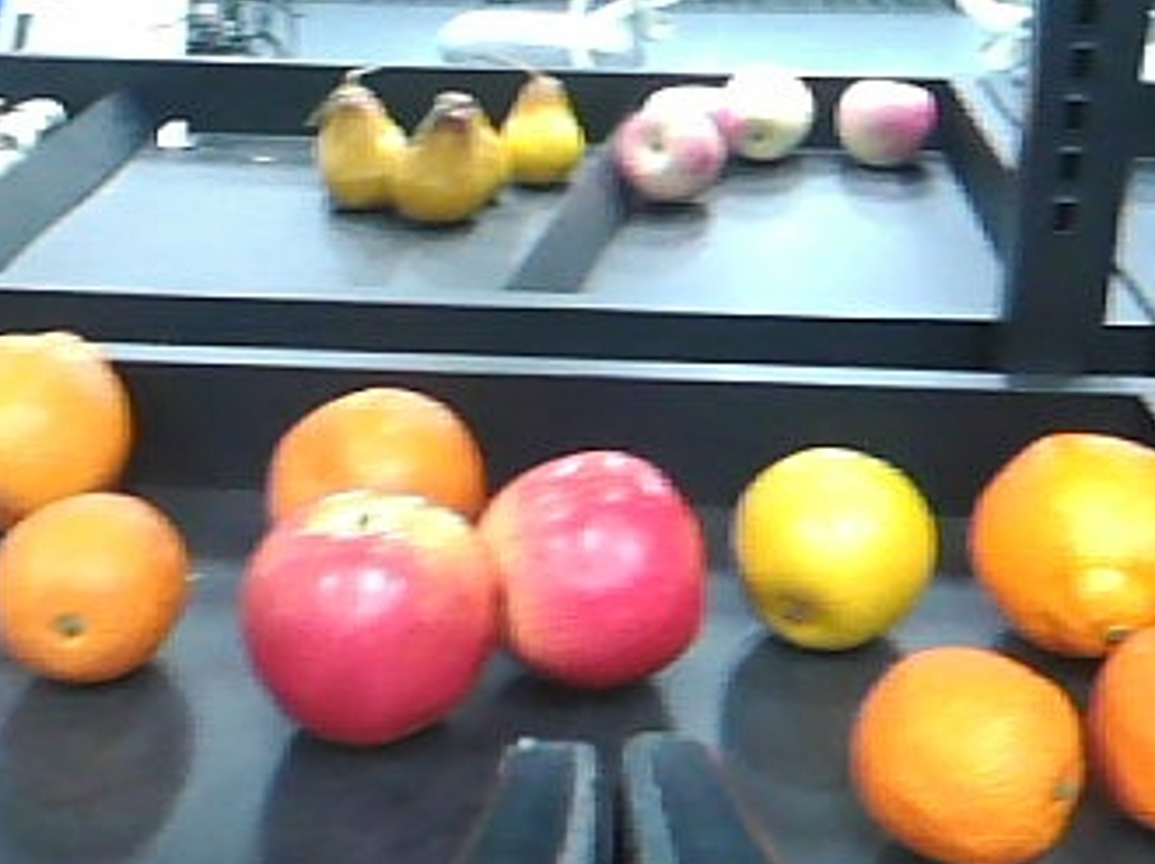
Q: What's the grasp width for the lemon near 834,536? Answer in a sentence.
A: I'd say 82 millimeters.
